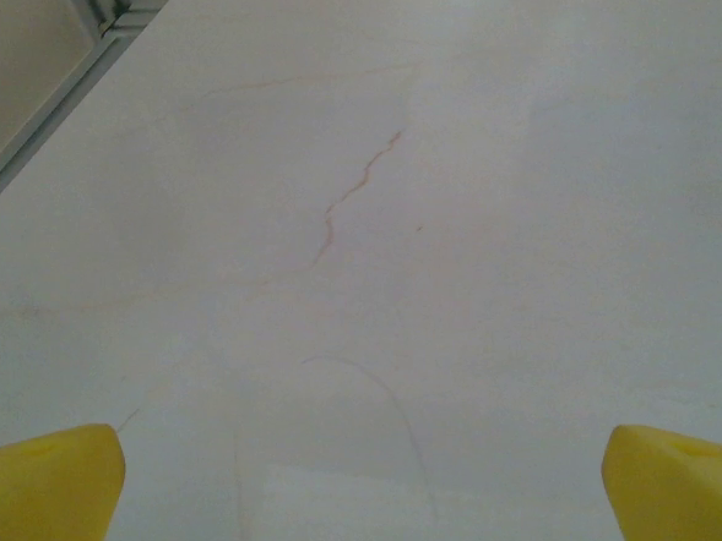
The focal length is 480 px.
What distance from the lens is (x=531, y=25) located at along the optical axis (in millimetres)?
314

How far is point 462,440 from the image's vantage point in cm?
15.4

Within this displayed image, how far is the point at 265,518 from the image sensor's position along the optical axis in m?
0.144

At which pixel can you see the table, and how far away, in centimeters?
(478,162), 23.6 centimeters

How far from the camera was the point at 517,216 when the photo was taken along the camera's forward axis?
21.2cm

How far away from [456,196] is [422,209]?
18 millimetres

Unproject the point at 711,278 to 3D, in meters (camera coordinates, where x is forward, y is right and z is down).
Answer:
(0.183, 0.133, 0.003)

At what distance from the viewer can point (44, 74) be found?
381 mm

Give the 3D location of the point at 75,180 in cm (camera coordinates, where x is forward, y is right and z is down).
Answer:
(25.4, -15.3, -4.8)

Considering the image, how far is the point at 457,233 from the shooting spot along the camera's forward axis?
0.683ft

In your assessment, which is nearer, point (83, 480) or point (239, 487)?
point (83, 480)

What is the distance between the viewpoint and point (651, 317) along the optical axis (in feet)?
0.574

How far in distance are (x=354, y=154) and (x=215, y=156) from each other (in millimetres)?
76

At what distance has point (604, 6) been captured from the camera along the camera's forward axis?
321 mm

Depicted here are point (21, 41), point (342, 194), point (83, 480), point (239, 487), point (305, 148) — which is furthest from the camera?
point (21, 41)

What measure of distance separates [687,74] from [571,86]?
6.3 cm

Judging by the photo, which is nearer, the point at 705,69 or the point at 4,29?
the point at 705,69

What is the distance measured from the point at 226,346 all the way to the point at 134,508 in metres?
0.060
